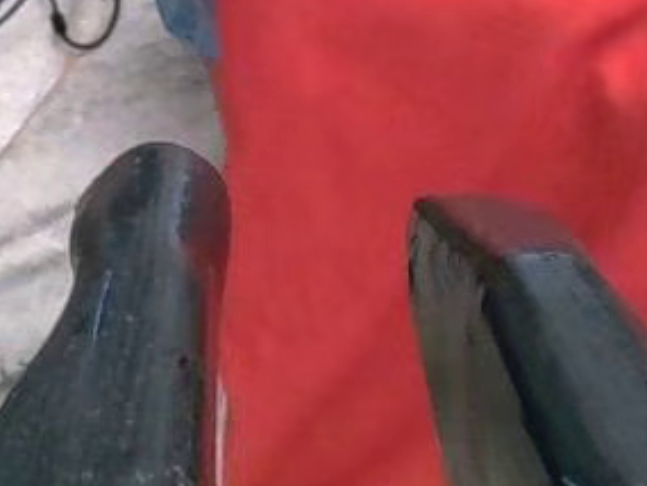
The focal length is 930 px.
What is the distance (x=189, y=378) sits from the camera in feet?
0.22

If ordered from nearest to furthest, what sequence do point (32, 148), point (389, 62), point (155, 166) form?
point (155, 166) → point (389, 62) → point (32, 148)

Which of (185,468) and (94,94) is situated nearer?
(185,468)

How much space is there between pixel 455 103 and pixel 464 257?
242mm

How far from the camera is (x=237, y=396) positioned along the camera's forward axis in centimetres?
46.8

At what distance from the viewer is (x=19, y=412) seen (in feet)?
0.21

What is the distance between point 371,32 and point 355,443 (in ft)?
0.66

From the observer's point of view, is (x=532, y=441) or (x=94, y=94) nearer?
(x=532, y=441)

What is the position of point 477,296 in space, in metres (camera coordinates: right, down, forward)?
(0.012, 0.004, 0.076)

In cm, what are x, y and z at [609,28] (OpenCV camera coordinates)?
(8.6, -6.5, 28.0)

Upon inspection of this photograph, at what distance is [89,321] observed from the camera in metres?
0.07

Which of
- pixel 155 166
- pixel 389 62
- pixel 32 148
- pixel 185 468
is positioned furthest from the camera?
pixel 32 148

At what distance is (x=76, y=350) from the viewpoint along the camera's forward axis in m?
0.07

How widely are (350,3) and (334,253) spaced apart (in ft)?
0.36

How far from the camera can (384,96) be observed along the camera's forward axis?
0.33m

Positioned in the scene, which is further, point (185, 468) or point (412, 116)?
point (412, 116)

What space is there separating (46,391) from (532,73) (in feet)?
0.84

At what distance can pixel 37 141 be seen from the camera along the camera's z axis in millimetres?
861

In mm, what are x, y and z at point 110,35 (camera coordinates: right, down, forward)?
(-224, -218, 943)

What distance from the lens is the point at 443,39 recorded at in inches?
11.99

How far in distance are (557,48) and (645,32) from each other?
26 mm

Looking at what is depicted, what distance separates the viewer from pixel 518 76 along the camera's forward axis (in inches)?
11.78
